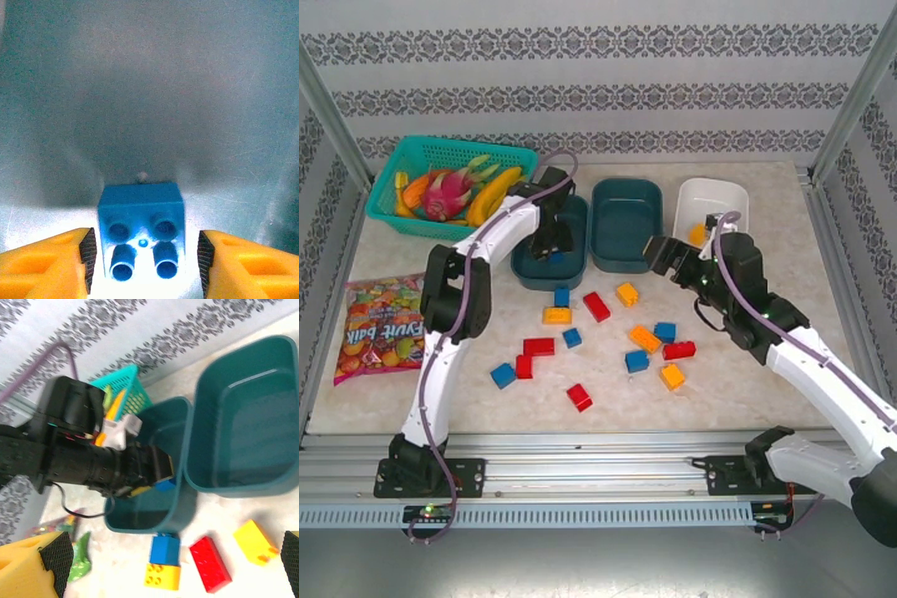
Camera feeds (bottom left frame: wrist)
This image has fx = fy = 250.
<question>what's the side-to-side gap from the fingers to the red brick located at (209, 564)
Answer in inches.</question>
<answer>1.7 inches right</answer>
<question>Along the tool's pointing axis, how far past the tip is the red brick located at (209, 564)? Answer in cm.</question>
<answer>15.3 centimetres</answer>
